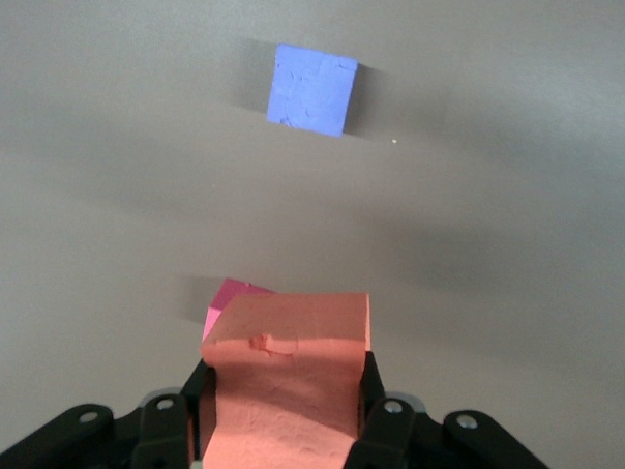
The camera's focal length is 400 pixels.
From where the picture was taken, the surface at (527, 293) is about 421 mm away.
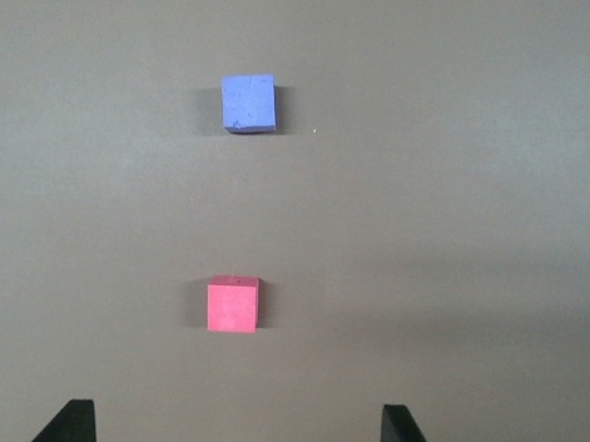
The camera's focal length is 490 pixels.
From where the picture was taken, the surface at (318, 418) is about 666 mm away.
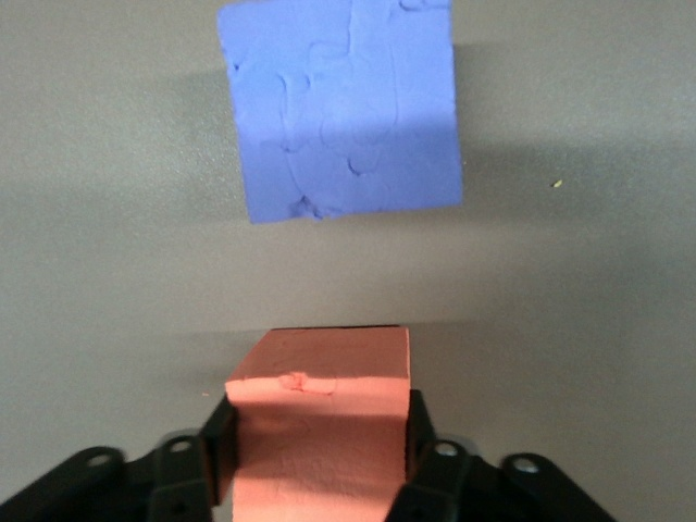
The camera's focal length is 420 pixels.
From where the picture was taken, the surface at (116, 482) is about 104 mm away.
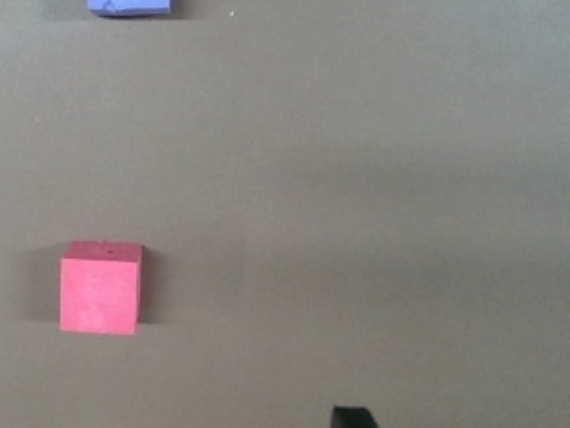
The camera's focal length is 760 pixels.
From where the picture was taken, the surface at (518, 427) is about 711 mm away.
